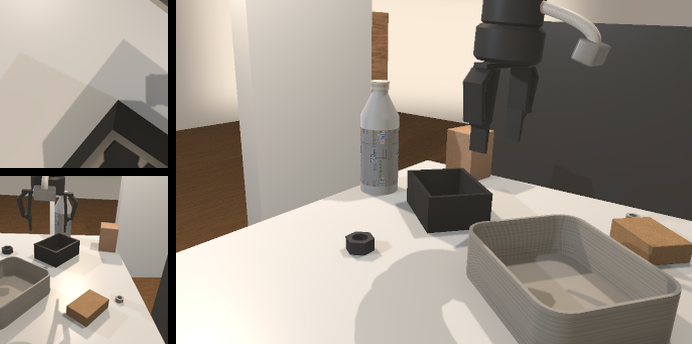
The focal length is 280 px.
- i need the depth for the spot at (145, 71)
Tell me briefly.
- 24.7 cm.
- i need the depth for the spot at (91, 154)
Tell me briefly.
- 22.6 cm.
- i need the depth for the spot at (150, 124)
Tell me briefly.
- 26.1 cm.
- i need the depth for the spot at (100, 56)
Tell me briefly.
- 25.0 cm.
- i need the depth for the spot at (83, 67)
Tell me briefly.
- 25.7 cm.
- i need the depth for the spot at (4, 101)
Tell me briefly.
- 28.5 cm.
- So is the spot at (57, 106) further from the camera than 20 cm, would you say? Yes or no?
- Yes.
